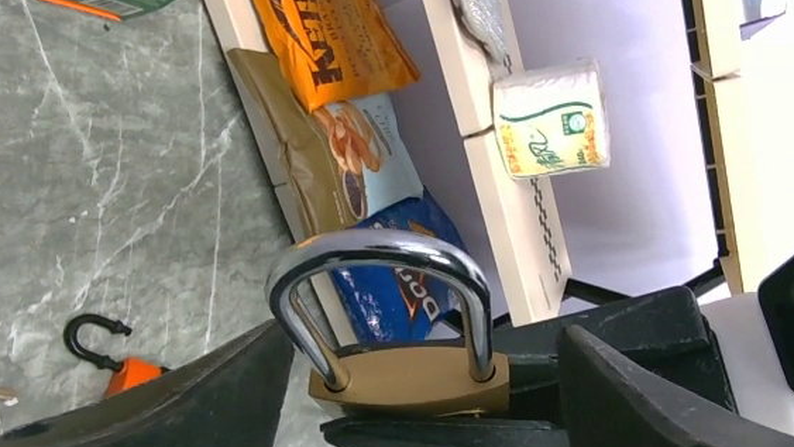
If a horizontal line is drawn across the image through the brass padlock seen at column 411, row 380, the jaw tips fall above it.
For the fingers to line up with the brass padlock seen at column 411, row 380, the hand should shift 4 millimeters left.
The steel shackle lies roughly 53 millimeters from the fingertips.
